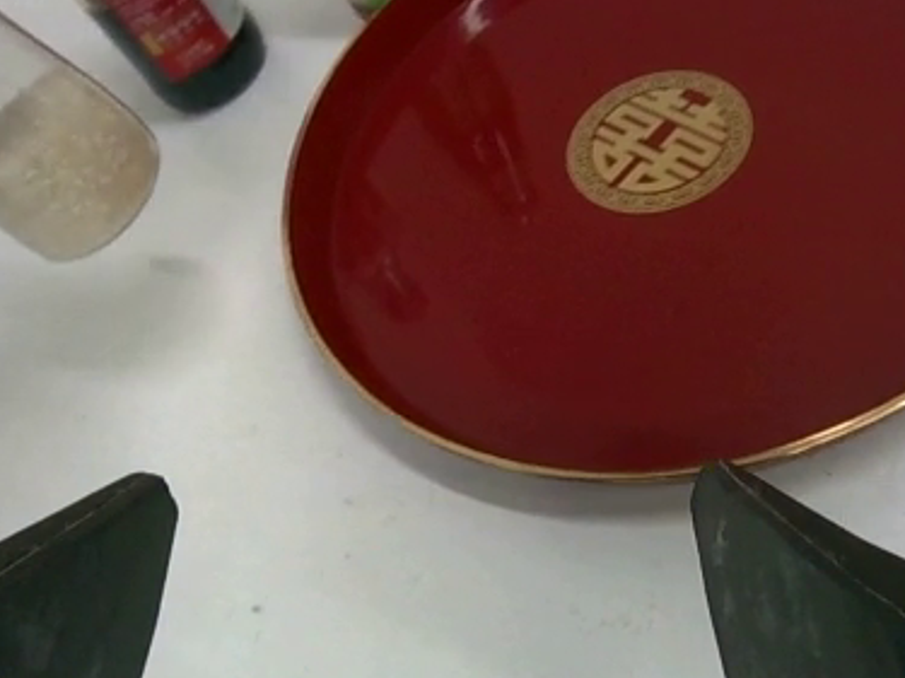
I need the width of the gold emblem. Give it in cm. Answer in JSON.
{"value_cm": 7.1}
Where along the depth axis is the plate, counting from the camera in cm? Answer in JSON.
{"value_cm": 35.3}
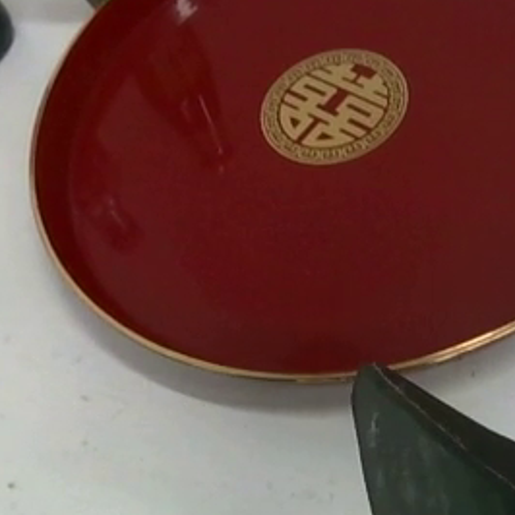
Where along the depth axis is the gold emblem, counting from the camera in cm? Answer in JSON.
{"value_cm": 36.4}
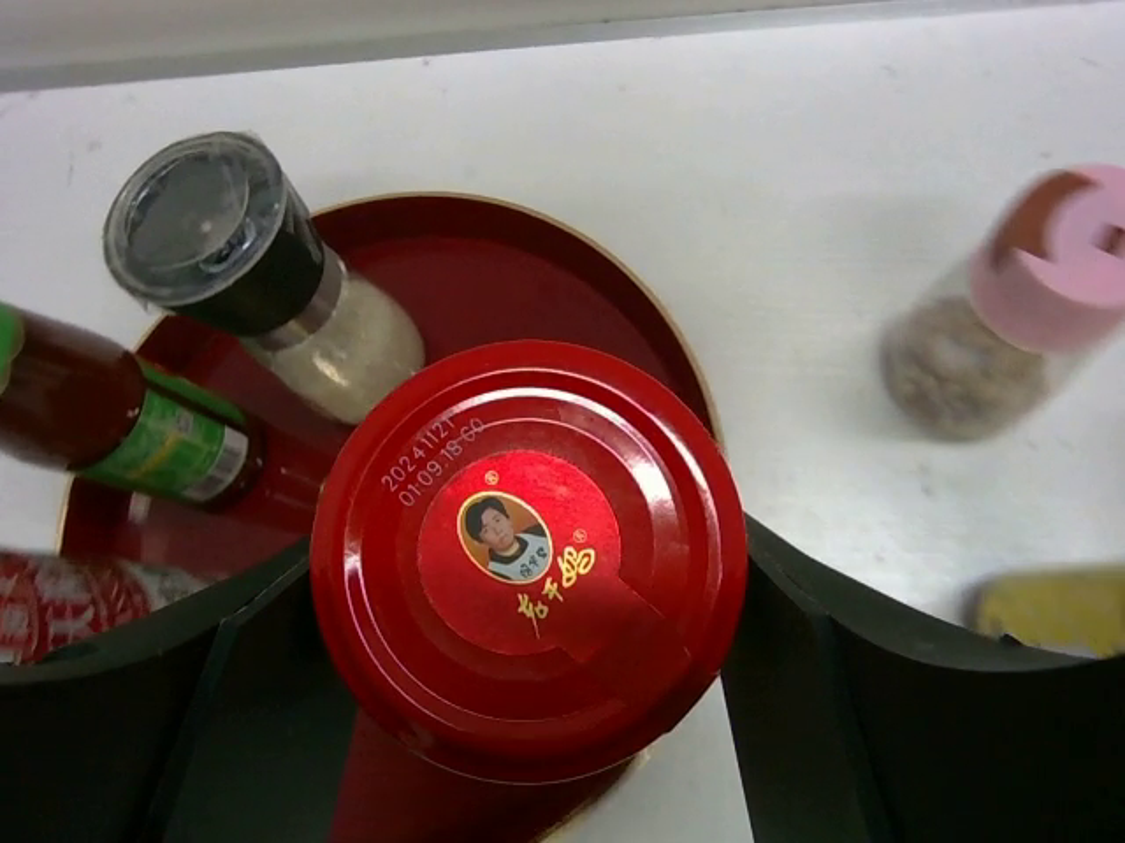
Where along the depth axis is the red-capped jar near (529, 534), counting from the camera in cm? Answer in JSON.
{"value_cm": 10.2}
